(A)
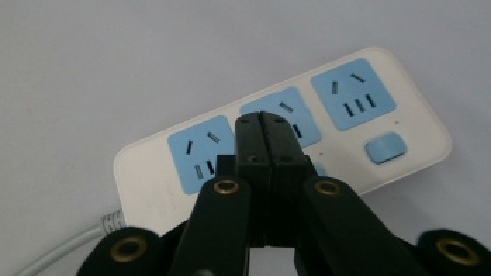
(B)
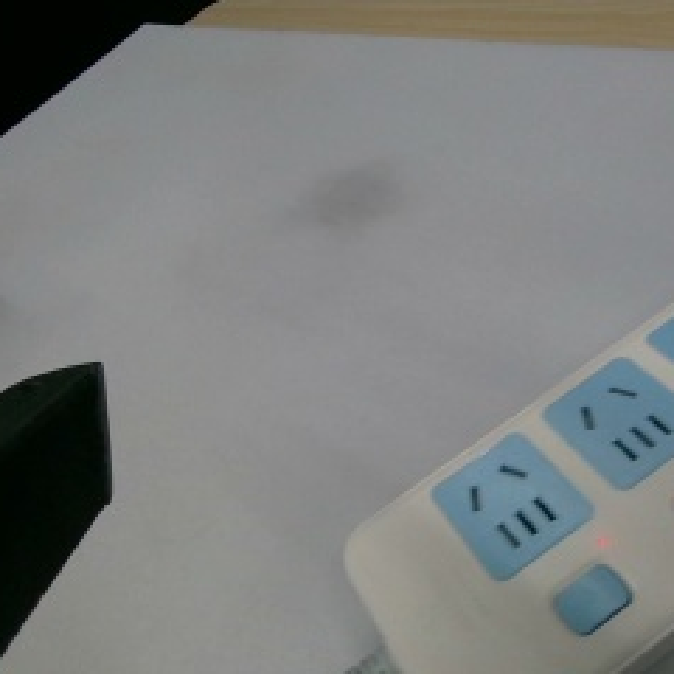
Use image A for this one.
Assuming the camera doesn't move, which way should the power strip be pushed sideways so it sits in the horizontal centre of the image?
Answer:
left
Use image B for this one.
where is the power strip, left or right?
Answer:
right
